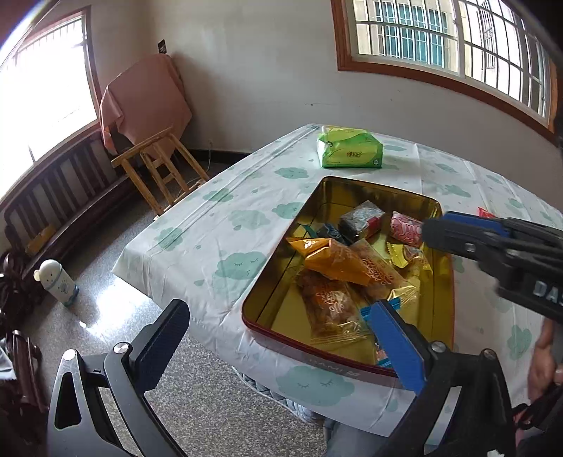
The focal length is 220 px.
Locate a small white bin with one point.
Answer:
[56, 281]

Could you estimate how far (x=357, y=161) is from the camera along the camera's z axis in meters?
0.405

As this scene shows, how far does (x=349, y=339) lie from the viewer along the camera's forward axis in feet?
0.597

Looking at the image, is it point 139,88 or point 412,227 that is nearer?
point 412,227

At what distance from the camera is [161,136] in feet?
2.971

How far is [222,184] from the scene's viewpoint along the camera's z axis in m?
0.425

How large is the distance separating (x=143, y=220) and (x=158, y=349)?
71.78 inches

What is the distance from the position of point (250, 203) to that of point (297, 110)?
4.204 ft

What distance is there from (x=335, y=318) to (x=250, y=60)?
1.746 meters

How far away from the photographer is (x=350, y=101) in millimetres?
1085

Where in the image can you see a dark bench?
(60, 200)

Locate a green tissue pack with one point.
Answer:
[348, 148]

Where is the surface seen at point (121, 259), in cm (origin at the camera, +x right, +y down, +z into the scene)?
(-29.1, 3.8, 31.9)

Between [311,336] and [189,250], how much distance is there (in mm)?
205

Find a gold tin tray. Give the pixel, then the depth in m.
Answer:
(338,190), 0.307 m

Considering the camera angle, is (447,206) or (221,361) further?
(221,361)

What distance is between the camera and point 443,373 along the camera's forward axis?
0.047 metres

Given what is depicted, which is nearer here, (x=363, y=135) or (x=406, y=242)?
(x=406, y=242)

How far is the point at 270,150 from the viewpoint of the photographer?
53.0 cm

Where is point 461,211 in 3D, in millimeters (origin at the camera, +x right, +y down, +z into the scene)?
(336, -51, 294)

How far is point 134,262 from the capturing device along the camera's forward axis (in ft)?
0.988

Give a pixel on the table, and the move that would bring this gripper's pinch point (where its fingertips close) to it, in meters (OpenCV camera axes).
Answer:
[218, 225], offset (-0.095, -0.056, 0.197)

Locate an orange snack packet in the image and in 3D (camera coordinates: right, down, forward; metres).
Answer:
[331,258], at (0.046, 0.018, 0.192)
